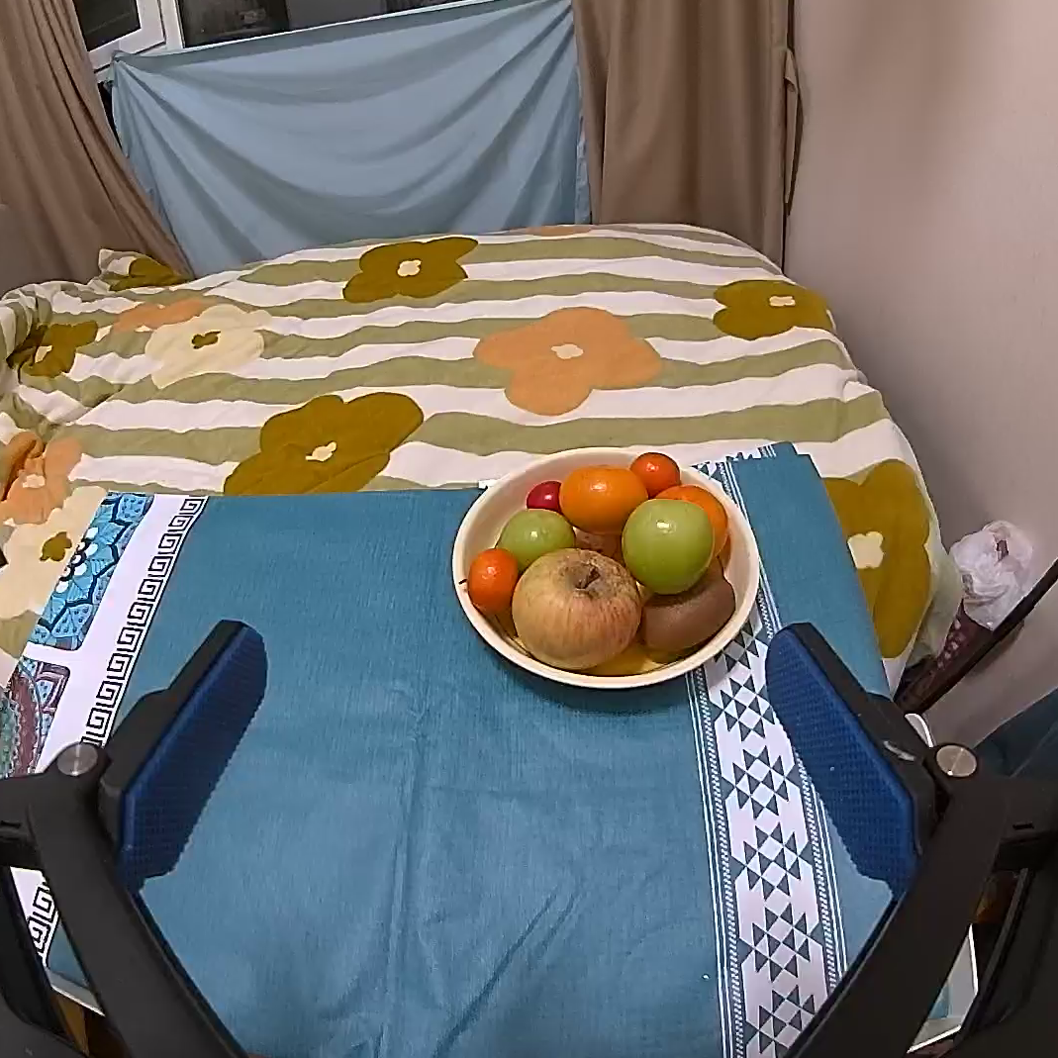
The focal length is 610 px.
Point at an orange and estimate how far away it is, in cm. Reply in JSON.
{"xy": [600, 500], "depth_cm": 38.3}
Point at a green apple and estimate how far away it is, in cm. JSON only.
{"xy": [666, 544], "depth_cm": 33.3}
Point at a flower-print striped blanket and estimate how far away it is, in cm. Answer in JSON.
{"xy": [430, 361], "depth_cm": 97.3}
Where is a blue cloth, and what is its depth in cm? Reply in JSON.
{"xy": [435, 120], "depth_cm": 142.0}
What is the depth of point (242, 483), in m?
0.818
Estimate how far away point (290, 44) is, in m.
1.235
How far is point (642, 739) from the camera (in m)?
0.324
